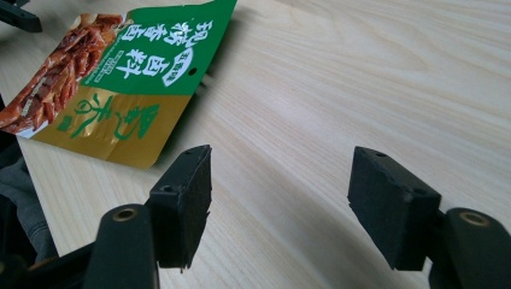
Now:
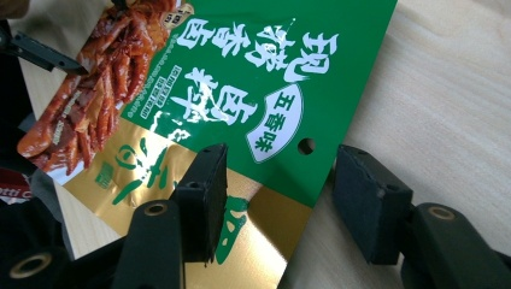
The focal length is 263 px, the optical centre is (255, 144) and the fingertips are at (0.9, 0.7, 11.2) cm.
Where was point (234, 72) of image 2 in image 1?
[157, 48]
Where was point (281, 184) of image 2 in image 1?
[177, 91]
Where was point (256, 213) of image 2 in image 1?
[163, 109]
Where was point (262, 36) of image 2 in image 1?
[174, 28]
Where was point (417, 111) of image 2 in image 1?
[254, 51]
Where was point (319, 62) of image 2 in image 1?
[203, 34]
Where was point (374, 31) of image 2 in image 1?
[226, 16]
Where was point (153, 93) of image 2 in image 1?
[104, 67]
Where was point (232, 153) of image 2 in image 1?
[153, 88]
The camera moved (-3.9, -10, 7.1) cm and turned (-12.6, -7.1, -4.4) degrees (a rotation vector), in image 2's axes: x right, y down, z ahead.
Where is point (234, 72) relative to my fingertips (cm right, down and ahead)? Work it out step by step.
Same point in image 1: (157, 48)
Lens distortion: small
Without the rotation = (157, 48) rotated by (12.6, 7.1, 4.4) degrees = (194, -26)
Shift in y = -26 - 72 = -98 px
Pixels from centre = -26 - 144 = -170 px
Depth = (focal length × move down - pixels from centre × move ahead) / shift = (263 × (-10) - (-170) × 7.1) / (-98) = (-2630 - (-1207)) / (-98) = -1423 / (-98) = 14.5 cm
Right of the camera = (x - centre x) × depth / focal length = (234 - 255) × 14.5 / 263 = -1.2 cm
Down from the camera = (y - centre y) × depth / focal length = (72 - 144) × 14.5 / 263 = -4.0 cm
From the fingertips = (right, down, depth) - fingertips = (-1.2, -4.0, 14.5) - (0.9, 0.7, 11.2) = (-2.1, -4.7, 3.3) cm
Between the fingers? no
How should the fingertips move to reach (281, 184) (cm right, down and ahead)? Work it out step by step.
Same point in image 1: (177, 91)
Lens distortion: small
Without the rotation = (177, 91) rotated by (12.6, 7.1, 4.4) degrees = (214, 24)
Shift in y = 24 - 184 = -160 px
Pixels from centre = 24 - 144 = -120 px
Depth = (focal length × move down - pixels from centre × move ahead) / shift = (263 × (-10) - (-120) × 7.1) / (-160) = (-2630 - (-852)) / (-160) = -1778 / (-160) = 11.1 cm
Right of the camera = (x - centre x) × depth / focal length = (281 - 255) × 11.1 / 263 = 1.1 cm
Down from the camera = (y - centre y) × depth / focal length = (184 - 144) × 11.1 / 263 = 1.7 cm
From the fingertips = (right, down, depth) - fingertips = (1.1, 1.7, 11.1) - (0.9, 0.7, 11.2) = (0.2, 1.0, -0.1) cm
Between the fingers? yes
